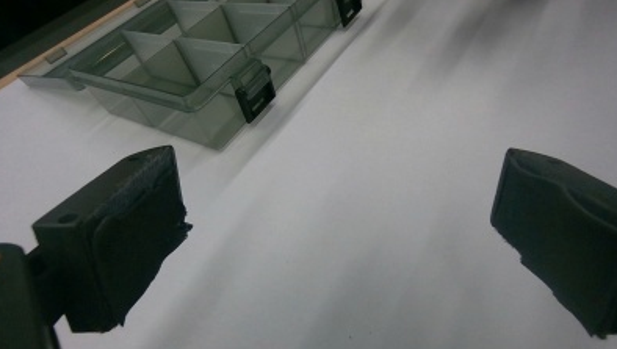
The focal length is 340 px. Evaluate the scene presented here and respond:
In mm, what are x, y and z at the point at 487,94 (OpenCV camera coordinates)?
(100, -44, 186)

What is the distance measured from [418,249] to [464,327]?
0.033 m

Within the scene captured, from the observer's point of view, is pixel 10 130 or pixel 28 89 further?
pixel 28 89

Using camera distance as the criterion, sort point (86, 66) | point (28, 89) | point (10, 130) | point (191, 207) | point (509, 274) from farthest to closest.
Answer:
point (28, 89) → point (10, 130) → point (86, 66) → point (191, 207) → point (509, 274)

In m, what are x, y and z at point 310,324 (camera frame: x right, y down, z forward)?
(0.001, 0.056, 0.127)

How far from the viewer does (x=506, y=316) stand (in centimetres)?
11.4

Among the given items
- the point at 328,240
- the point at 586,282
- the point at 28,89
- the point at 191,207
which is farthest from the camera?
the point at 28,89

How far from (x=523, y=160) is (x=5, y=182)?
0.302 m

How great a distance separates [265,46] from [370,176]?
0.102m

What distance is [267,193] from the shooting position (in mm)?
175

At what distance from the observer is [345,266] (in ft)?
0.458

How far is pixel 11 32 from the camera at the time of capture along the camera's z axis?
1.443 metres

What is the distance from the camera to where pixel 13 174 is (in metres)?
0.239

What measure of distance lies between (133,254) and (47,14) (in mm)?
1972

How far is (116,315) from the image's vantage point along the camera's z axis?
0.221 ft

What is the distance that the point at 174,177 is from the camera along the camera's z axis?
8.8 cm

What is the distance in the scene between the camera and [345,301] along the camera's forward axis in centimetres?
13.0

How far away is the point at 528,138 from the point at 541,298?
0.080 m

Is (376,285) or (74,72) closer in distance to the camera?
(376,285)

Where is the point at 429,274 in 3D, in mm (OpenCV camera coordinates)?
(47, 38, 130)

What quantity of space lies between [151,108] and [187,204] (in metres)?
0.068

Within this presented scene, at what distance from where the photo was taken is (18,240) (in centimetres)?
19.3

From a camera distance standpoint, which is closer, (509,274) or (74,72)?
(509,274)
